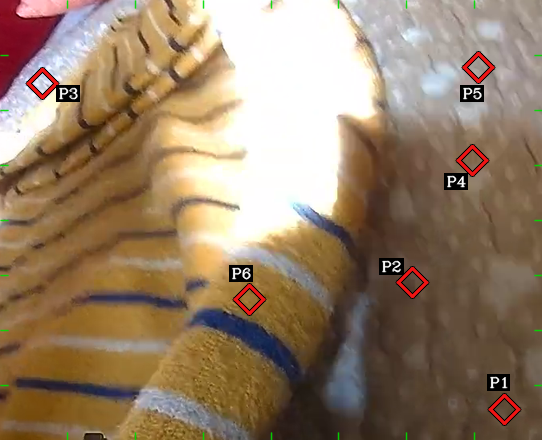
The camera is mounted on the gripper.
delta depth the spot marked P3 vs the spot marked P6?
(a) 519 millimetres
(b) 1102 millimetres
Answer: (a) 519 millimetres
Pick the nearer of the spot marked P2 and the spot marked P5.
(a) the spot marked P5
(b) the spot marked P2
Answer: (b) the spot marked P2
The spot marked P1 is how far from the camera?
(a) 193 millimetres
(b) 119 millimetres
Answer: (b) 119 millimetres
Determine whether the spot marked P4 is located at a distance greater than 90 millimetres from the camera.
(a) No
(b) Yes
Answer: (b) Yes
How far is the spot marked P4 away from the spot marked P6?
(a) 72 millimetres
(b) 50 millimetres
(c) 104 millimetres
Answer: (c) 104 millimetres
